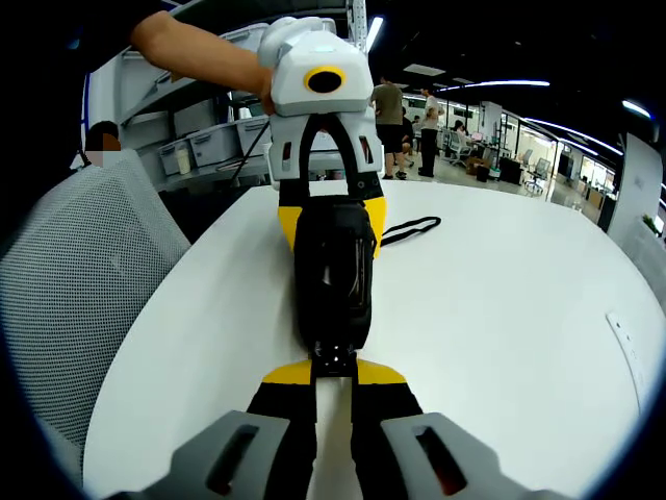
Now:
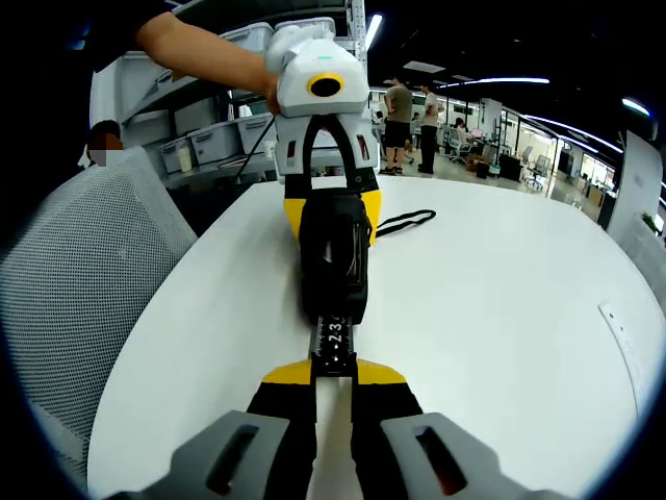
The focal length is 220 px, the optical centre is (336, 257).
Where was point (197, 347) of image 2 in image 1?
[189, 361]
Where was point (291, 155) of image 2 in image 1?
[287, 158]
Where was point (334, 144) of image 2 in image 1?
[334, 146]
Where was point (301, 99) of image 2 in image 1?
[297, 96]
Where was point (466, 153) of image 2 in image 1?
[466, 156]
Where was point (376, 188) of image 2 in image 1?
[380, 194]
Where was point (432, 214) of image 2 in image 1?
[437, 220]
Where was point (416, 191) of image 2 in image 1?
[418, 195]
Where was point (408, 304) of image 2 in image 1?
[412, 318]
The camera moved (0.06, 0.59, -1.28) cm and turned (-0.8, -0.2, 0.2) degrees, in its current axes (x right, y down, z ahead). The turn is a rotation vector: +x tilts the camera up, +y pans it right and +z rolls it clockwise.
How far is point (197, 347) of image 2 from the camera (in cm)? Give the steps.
Same point in image 1: (189, 361)
Lens distortion: too large to triangulate
Depth: about 14.1 cm
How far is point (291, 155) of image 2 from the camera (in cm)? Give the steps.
Same point in image 1: (287, 158)
Lens distortion: too large to triangulate
Depth: about 16.8 cm
